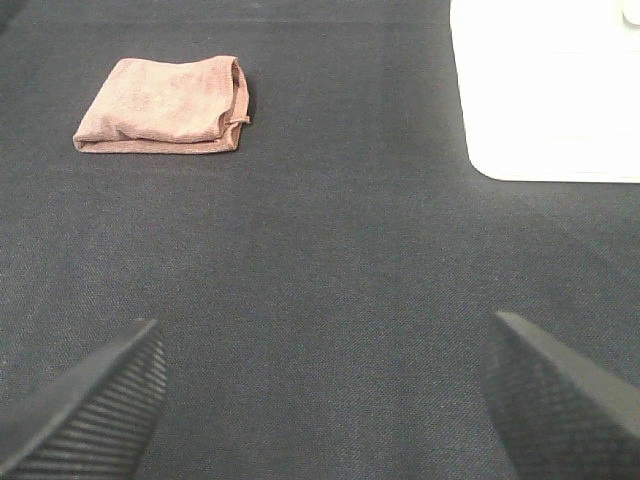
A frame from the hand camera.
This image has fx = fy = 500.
1. the depth at the folded towel seen at (162, 105) in millimetres?
531 millimeters
2. Determine whether the point at (59, 442) is positioned at a distance of less than 100 millimeters from the camera. Yes or no?
Yes
3. When you look at this photo, can you tell me which of the two, the point at (506, 422) or the point at (138, 229), is positioned farther away from the camera that took it?
The point at (138, 229)
4. Who is nearer to the camera, the point at (379, 144) or the point at (418, 381)?
The point at (418, 381)
5. If I'm looking through this camera, how far away is the point at (130, 285) in millimetres?
420 millimeters
6. Using depth, how far is the folded towel seen at (162, 105) from the point at (59, 442) in millimetres?
499 millimeters
7. Please report the distance between the lens and the point at (583, 251). (Unit: millimetres)
419 millimeters
